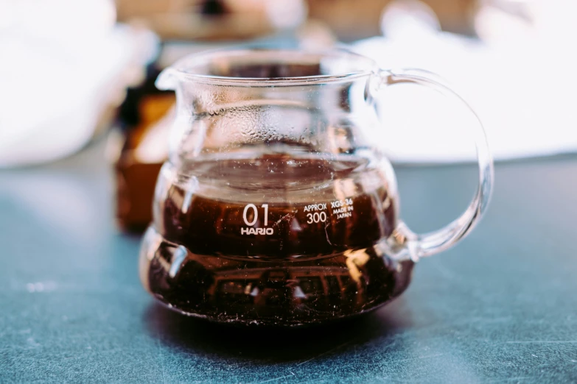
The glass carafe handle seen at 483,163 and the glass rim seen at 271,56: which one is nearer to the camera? The nearer one is the glass carafe handle.
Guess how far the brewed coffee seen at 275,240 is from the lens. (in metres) I'd say 0.332 m.
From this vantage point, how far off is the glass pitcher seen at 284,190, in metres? Somewhere near 0.341 m.
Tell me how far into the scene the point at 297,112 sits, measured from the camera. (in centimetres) About 36.1 cm.
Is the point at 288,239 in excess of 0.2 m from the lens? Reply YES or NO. YES
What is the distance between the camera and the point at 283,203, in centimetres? The point at 283,203 sits about 33.6 cm away.
